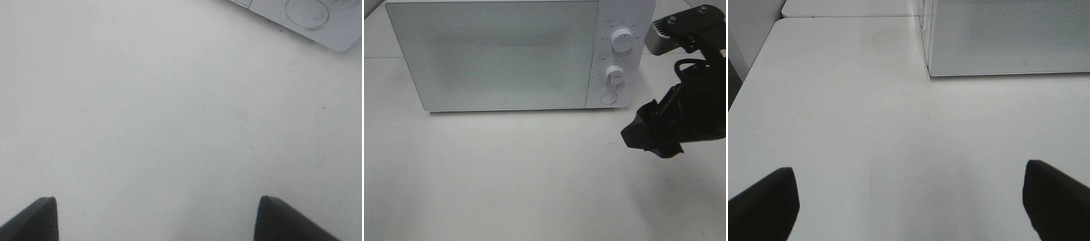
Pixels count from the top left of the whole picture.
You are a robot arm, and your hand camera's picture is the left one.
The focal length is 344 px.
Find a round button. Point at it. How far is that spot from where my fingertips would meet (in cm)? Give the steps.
Where the fingertips would meet: pixel (156, 222), depth ≈ 12.0 cm
Round button: pixel (307, 11), depth ≈ 29.0 cm
Ahead = object depth − fingertip depth = 29.0 − 12.0 = 17.0 cm
Right of the fingertips ≈ 12.6 cm
Down from the fingertips ≈ -13.3 cm
Total distance = √(ahead² + right² + down²) = √(17.0² + 12.6² + (-13.3)²) = 25.0 cm
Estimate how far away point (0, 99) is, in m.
0.328
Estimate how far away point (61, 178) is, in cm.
30.7
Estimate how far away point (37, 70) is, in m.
0.335
